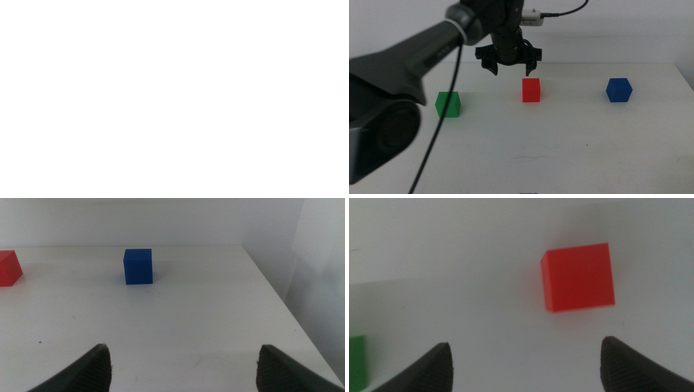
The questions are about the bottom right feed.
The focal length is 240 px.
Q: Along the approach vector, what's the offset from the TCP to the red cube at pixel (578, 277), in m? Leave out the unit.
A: 0.092
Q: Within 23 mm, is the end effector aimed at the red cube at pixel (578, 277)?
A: no
